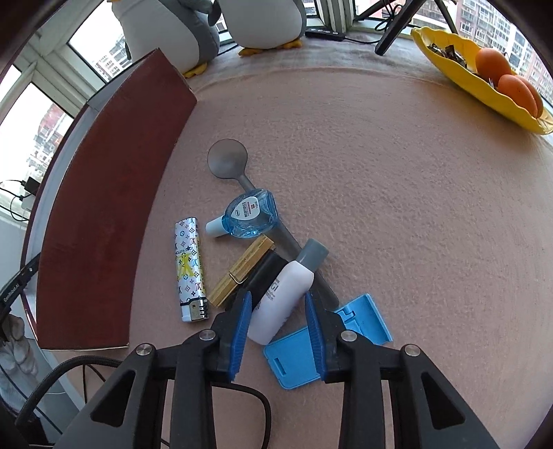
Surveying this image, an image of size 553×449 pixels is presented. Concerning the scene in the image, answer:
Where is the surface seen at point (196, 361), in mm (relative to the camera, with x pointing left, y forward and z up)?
(28, 61, -42)

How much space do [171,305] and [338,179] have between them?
16.8 centimetres

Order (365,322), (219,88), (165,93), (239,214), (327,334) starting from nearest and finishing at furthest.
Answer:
(327,334), (365,322), (239,214), (165,93), (219,88)

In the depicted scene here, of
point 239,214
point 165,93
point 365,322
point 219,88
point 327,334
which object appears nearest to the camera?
point 327,334

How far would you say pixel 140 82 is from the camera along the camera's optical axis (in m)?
0.135

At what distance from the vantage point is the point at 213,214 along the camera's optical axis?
0.170 meters

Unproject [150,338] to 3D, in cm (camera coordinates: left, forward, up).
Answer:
(11.5, 15.4, -8.9)

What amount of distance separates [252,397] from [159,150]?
0.806 feet

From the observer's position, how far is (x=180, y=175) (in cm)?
19.3

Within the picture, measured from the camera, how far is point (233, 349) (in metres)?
0.071

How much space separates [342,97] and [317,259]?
17.1 centimetres

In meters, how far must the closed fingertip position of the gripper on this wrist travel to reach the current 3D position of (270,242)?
0.036

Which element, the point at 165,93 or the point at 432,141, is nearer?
the point at 432,141

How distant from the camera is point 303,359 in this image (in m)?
0.120

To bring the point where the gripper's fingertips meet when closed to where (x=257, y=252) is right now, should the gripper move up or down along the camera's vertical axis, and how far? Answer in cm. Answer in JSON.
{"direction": "up", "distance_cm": 2.9}

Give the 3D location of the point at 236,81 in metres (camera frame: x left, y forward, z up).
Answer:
(0.054, 0.224, 0.213)

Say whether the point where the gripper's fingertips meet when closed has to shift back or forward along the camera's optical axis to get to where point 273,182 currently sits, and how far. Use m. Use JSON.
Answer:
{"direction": "forward", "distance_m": 0.035}

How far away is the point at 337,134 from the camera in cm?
16.4

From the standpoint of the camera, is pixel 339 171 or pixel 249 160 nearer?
pixel 339 171

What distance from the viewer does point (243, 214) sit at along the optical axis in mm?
139

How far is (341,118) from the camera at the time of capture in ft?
0.551

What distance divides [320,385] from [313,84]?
281 mm

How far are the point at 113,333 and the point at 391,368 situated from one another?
0.214m

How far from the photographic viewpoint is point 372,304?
0.118 meters

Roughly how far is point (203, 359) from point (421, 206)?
0.164 metres

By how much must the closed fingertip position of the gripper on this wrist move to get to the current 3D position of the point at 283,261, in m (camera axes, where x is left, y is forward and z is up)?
(-0.003, 0.001, 0.023)

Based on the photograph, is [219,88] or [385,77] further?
[219,88]
